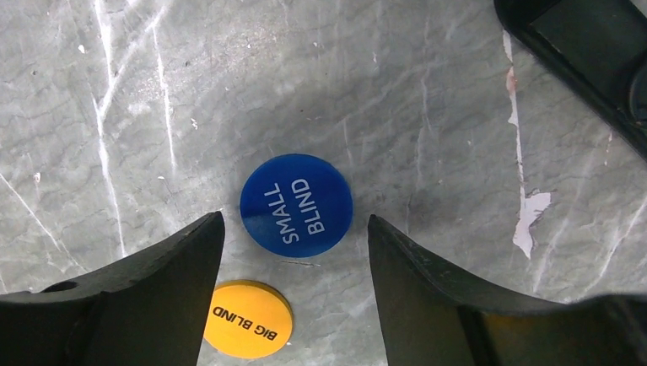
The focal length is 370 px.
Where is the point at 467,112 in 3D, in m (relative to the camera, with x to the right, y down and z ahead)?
(0.057, -0.028, 0.146)

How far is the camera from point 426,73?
0.461ft

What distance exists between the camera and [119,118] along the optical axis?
145 millimetres

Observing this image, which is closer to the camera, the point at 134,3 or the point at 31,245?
the point at 134,3

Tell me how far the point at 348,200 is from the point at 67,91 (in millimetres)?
123

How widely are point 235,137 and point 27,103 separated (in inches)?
3.39

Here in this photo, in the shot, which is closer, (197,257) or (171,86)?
(197,257)

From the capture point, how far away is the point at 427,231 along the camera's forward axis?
0.167 meters

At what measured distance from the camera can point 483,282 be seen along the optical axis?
8.2 cm

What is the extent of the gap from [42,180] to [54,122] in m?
0.029

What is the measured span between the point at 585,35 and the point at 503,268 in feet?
0.343

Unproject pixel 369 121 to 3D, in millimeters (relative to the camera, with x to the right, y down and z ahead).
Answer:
(18, -25, 147)

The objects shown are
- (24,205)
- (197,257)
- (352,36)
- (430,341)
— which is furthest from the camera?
(24,205)

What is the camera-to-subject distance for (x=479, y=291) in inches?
2.95

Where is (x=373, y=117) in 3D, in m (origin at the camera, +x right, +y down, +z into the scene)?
(0.020, -0.026, 0.147)

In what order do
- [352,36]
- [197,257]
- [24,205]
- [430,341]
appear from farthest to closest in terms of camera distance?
1. [24,205]
2. [352,36]
3. [197,257]
4. [430,341]

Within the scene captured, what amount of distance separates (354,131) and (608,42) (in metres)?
0.087

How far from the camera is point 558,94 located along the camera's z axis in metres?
0.144

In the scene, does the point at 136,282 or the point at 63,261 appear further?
the point at 63,261

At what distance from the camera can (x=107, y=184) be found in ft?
0.513

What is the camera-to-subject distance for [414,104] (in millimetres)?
145

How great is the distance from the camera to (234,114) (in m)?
0.145

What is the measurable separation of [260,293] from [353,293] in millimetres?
46
